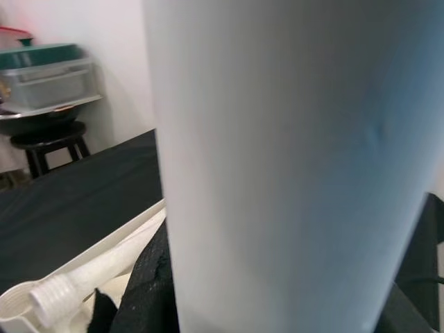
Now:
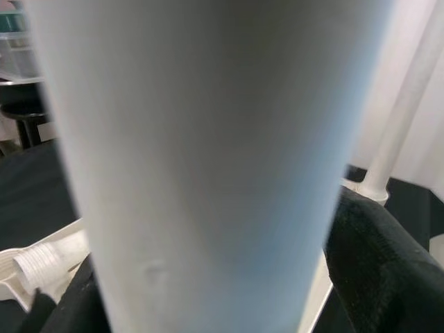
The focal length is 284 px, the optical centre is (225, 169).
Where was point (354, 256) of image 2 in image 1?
on the gripper
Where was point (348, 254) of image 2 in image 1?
on the gripper
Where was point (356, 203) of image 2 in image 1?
on the gripper
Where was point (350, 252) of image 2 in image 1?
on the gripper
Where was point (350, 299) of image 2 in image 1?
on the gripper
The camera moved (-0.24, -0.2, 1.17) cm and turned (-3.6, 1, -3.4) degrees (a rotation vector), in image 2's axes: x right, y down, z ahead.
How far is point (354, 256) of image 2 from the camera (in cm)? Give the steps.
In image 1: it moves with the camera, so can't triangulate
Estimated depth: about 6.9 cm
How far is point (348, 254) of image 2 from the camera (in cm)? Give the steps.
In image 1: it moves with the camera, so can't triangulate
Estimated depth: about 7.1 cm
